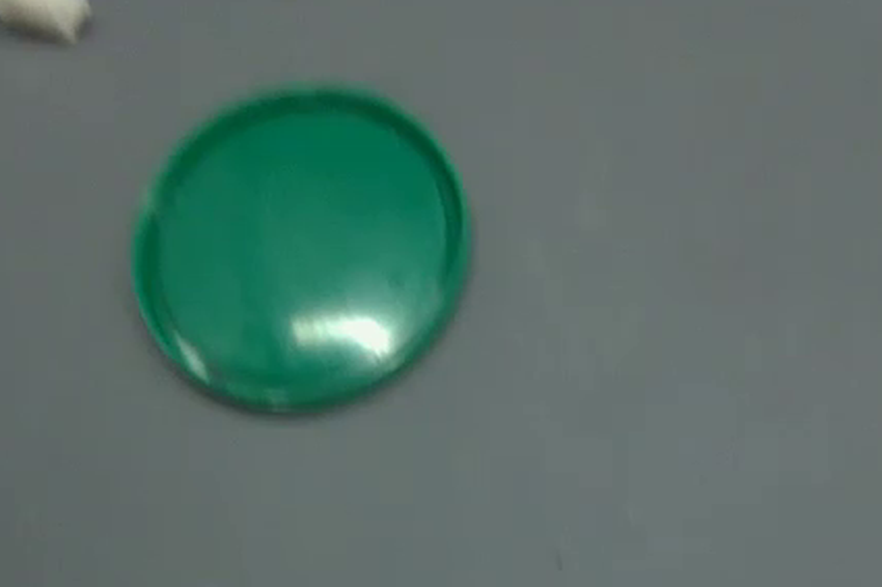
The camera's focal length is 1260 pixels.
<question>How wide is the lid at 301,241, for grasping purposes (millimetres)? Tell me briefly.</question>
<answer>84mm, roughly.</answer>
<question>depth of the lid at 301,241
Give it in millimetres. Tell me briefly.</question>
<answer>It's 316mm away.</answer>
